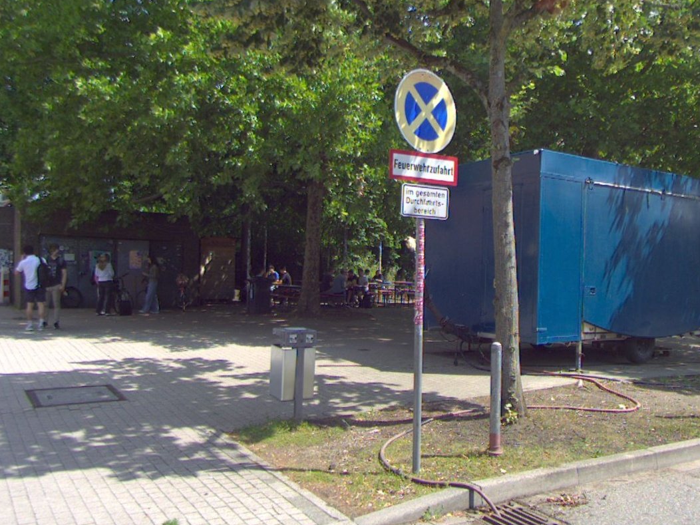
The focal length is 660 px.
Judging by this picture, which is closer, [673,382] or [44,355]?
[673,382]

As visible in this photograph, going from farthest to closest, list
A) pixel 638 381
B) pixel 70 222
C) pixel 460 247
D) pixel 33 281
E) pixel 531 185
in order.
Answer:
pixel 70 222 > pixel 33 281 > pixel 460 247 > pixel 531 185 > pixel 638 381

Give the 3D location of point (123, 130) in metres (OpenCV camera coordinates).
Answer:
(-4.37, -2.45, 12.71)

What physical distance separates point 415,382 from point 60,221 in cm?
1642

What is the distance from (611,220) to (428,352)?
132 inches

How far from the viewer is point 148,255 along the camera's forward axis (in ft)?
64.4

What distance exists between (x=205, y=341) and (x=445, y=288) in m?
4.01

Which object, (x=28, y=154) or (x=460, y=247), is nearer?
(x=460, y=247)

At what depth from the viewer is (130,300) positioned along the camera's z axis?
2146 cm

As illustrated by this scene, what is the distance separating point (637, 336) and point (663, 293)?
0.78m

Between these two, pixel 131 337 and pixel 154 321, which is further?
pixel 154 321

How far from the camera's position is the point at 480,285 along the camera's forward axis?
9.78 meters

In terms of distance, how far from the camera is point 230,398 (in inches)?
276

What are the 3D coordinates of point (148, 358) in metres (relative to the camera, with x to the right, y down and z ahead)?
(-2.86, 1.31, 9.21)

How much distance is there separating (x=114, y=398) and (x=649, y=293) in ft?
26.6

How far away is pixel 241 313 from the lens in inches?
690

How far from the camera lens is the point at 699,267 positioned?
11.1 meters

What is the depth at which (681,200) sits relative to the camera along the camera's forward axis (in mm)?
10864

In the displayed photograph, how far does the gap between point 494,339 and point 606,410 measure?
1.57m

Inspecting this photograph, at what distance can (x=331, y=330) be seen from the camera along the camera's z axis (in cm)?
1340

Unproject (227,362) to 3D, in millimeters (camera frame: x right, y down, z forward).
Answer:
(-1697, 1338, 9017)

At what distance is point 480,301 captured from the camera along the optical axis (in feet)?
32.2

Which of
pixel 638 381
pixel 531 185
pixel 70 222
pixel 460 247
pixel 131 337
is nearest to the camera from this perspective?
pixel 638 381
